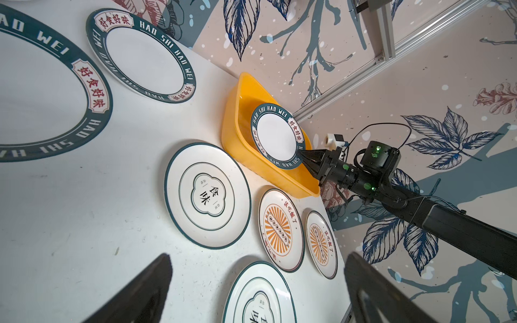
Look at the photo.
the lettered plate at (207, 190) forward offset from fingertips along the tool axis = 0.213 metres.
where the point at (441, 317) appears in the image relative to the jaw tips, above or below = Below.
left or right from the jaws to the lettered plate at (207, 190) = Left.
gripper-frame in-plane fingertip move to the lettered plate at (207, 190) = Left 0.088 metres and down 0.111 metres.
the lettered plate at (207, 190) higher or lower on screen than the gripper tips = Higher.
